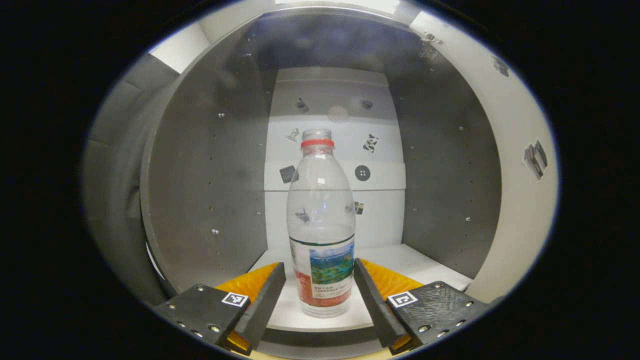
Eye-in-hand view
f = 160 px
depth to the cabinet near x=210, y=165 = 16.5 cm
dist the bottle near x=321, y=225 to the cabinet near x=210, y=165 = 16.0 cm
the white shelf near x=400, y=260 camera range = 27.7 cm
